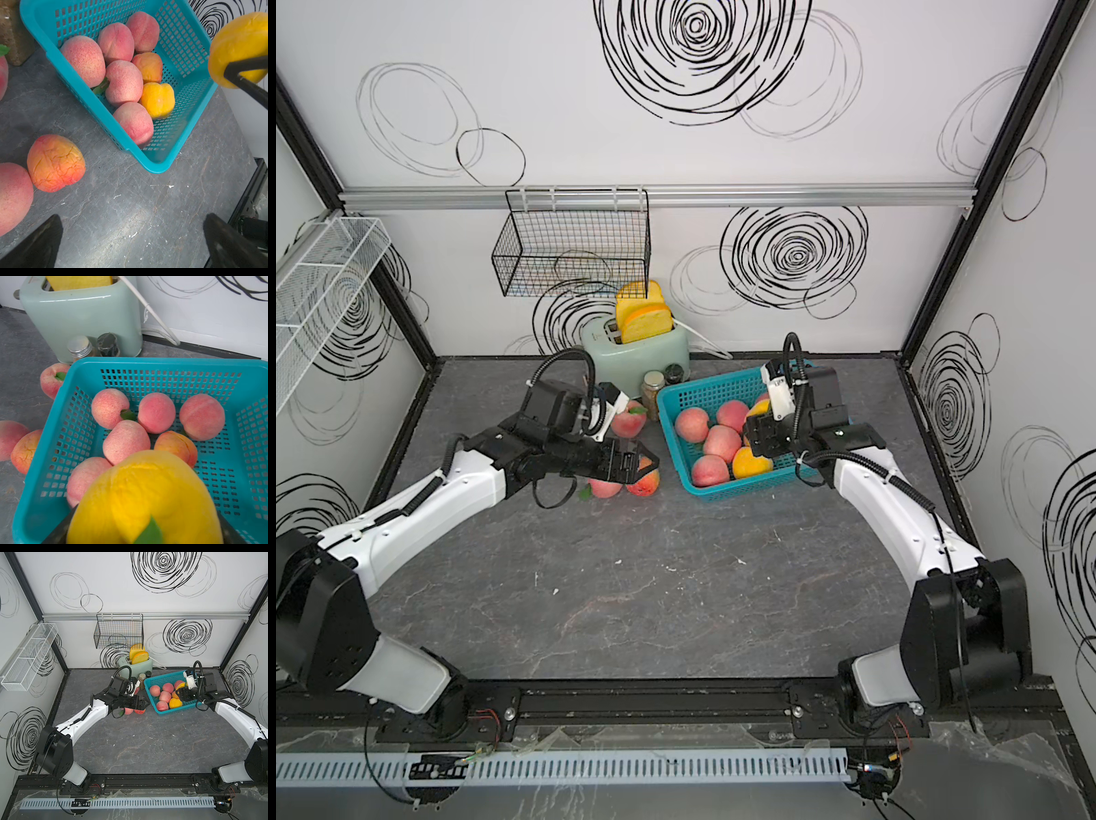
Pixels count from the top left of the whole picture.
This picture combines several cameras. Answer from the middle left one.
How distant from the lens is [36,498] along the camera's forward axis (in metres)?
0.198

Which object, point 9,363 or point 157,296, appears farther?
point 9,363

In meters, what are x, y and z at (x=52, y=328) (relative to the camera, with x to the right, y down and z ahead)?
(-0.167, -0.157, 0.320)

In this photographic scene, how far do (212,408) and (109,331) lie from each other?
246 mm

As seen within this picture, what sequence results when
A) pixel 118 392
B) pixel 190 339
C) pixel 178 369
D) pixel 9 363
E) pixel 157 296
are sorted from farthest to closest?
1. pixel 9 363
2. pixel 190 339
3. pixel 157 296
4. pixel 118 392
5. pixel 178 369

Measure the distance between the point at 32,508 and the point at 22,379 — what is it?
0.349 metres

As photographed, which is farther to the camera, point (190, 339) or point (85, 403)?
point (190, 339)

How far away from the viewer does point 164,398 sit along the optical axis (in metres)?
0.261

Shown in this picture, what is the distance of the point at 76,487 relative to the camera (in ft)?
0.694

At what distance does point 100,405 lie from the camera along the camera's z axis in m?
0.269

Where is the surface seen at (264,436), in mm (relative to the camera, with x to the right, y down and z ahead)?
(207, 40, 223)

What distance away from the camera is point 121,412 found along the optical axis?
10.89 inches

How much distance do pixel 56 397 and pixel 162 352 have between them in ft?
0.935

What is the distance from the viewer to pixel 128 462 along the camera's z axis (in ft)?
0.256

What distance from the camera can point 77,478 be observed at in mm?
217

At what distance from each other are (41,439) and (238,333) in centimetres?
48.4

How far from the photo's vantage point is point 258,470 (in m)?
0.226
